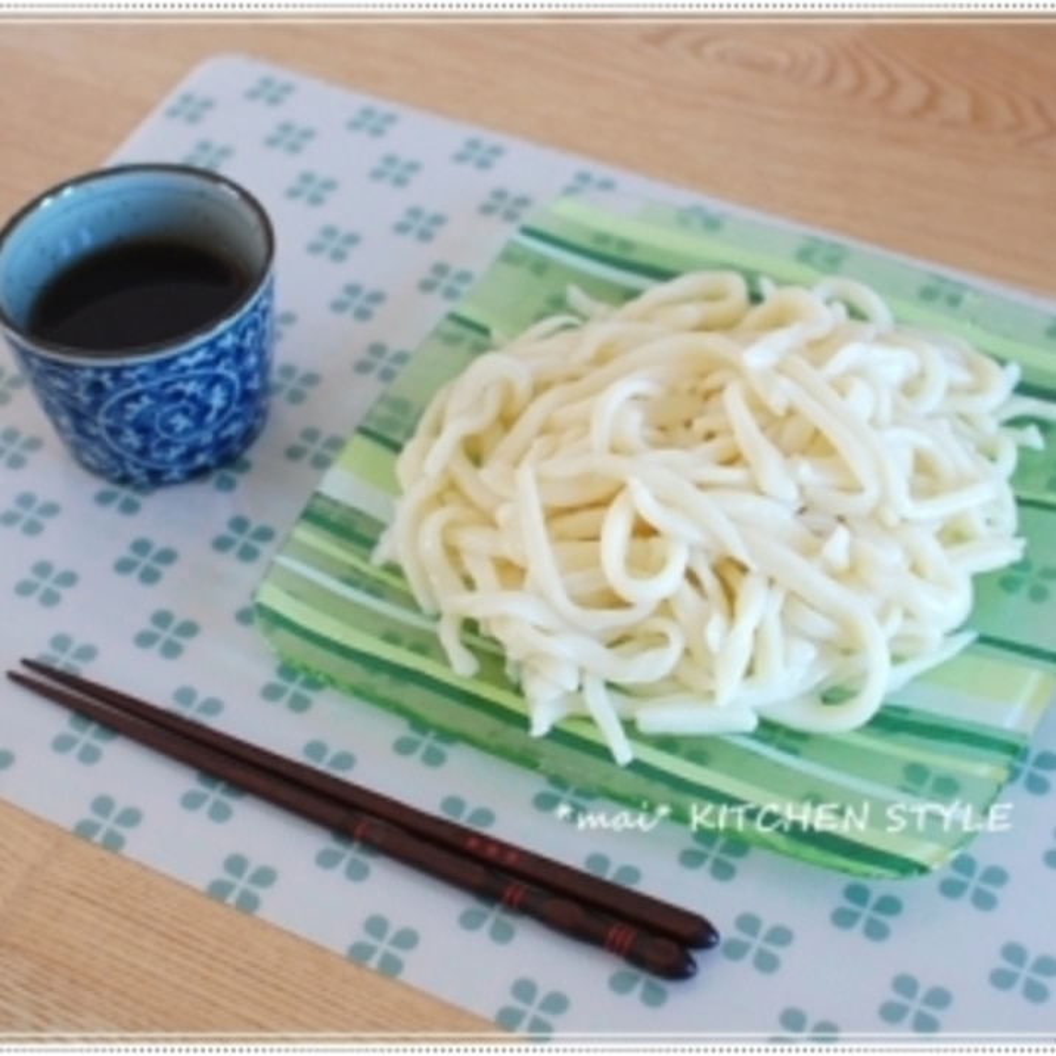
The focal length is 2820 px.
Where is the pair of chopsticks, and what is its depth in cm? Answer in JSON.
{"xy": [403, 831], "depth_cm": 76.7}
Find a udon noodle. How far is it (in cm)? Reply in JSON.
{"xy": [713, 508], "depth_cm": 79.3}
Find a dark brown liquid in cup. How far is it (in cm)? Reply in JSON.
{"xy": [137, 298], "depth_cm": 85.2}
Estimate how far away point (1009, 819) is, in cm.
76.6
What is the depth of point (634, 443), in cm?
81.9
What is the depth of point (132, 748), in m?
0.80
